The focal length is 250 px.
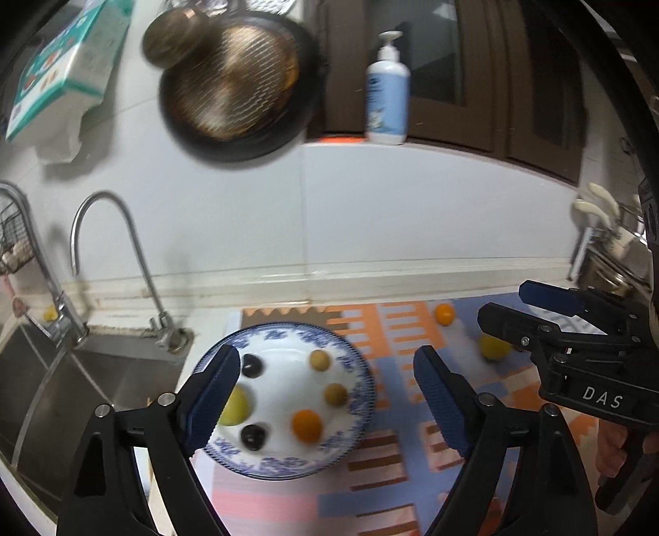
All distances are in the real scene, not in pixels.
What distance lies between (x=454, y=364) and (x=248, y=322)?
303 millimetres

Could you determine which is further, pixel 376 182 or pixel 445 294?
pixel 445 294

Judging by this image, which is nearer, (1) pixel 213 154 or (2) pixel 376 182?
(1) pixel 213 154

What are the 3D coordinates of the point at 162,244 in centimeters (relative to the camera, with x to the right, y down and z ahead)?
(-27.5, -5.9, 35.6)

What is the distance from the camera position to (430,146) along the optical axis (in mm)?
358

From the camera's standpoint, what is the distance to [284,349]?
0.323 m

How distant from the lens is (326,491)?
172 millimetres

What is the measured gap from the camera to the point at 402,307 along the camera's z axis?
0.397 metres

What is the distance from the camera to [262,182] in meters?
0.326

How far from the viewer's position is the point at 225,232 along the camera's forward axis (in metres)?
0.360

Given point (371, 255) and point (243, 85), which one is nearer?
point (243, 85)

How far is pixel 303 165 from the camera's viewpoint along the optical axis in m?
0.320

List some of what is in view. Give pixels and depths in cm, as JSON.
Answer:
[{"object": "plate", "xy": [354, 437], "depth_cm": 21.1}]

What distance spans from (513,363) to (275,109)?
18.21 inches

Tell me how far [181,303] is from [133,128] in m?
0.312

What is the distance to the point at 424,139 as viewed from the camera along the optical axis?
1.215 ft

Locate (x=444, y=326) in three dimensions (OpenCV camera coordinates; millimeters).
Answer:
(184, 72, 361)
